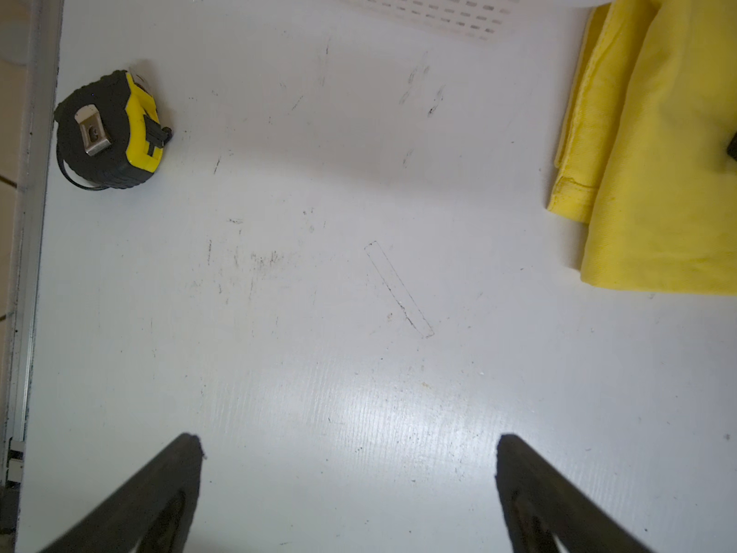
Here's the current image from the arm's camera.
measured depth of point (699,423) - 277 millimeters
point (663,323) camera depth - 272 millimeters
viewer distance to point (670,384) - 275 millimeters
point (117,228) depth from viewpoint - 252 millimeters
measured depth of point (579,115) - 253 millimeters
measured depth of point (391,308) - 264 millimeters
